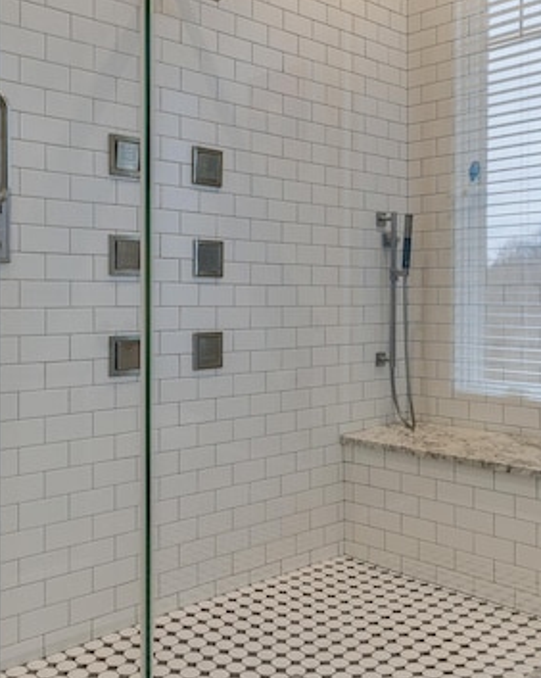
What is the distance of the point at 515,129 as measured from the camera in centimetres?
262

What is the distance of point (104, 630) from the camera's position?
1.43 metres

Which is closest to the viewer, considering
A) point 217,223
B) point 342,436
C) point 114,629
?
point 114,629

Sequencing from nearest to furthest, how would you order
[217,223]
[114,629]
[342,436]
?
1. [114,629]
2. [217,223]
3. [342,436]

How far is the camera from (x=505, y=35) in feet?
8.52

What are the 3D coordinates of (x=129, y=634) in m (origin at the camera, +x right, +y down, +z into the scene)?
(-0.22, 0.46, 1.20)

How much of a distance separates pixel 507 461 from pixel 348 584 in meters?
0.60

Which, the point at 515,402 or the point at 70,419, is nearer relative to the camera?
the point at 70,419

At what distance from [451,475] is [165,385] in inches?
40.5

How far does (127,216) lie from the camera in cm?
128

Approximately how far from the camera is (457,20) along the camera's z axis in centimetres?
267

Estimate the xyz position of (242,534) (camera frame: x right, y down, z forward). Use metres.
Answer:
(-0.08, 0.54, 2.13)

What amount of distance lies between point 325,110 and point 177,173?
75cm

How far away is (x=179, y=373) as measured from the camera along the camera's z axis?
189cm

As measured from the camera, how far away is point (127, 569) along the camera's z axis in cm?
122

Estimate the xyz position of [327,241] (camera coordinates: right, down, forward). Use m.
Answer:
(0.18, -0.32, 2.47)

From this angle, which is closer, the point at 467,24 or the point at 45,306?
the point at 45,306

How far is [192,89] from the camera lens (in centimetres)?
195

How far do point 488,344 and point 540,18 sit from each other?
1.11 m

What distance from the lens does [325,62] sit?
246 cm

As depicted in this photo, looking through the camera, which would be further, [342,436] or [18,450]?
[342,436]

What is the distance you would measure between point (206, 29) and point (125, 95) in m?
0.65

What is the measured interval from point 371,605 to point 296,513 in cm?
34
